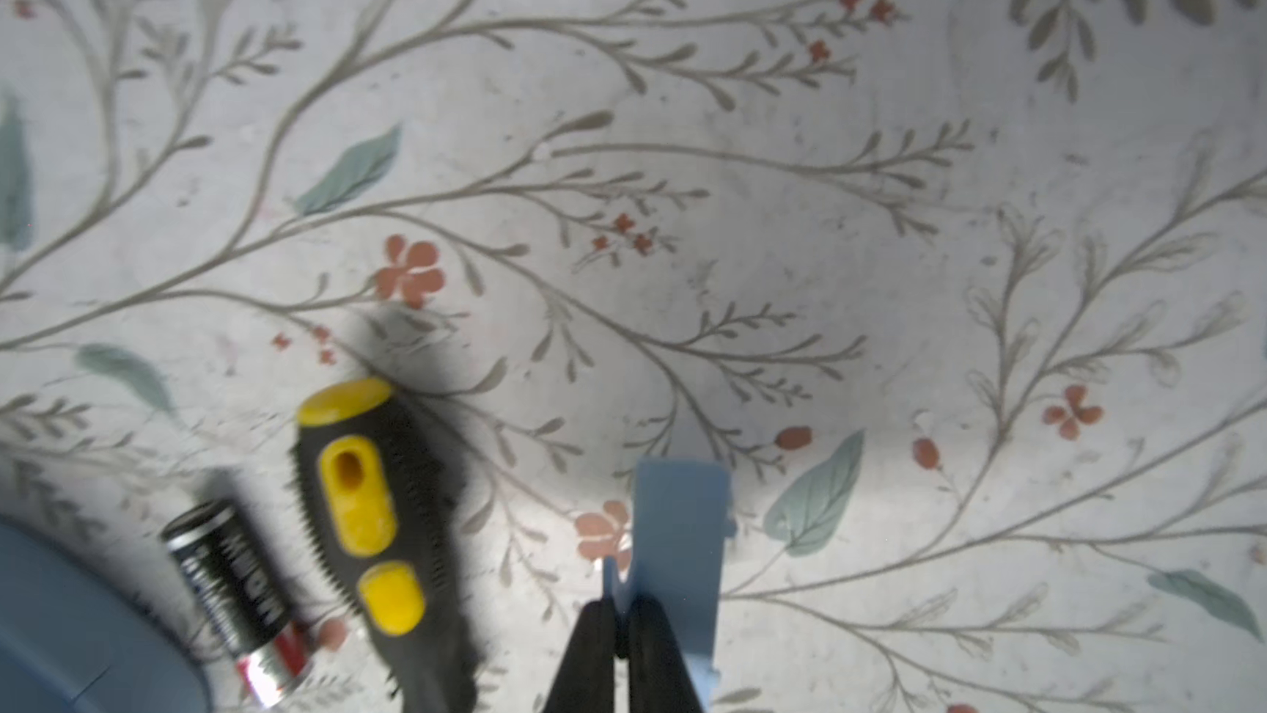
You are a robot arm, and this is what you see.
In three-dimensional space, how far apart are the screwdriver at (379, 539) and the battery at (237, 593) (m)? around 0.052 meters
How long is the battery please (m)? around 0.050 meters
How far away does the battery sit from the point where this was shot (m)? around 0.118 meters
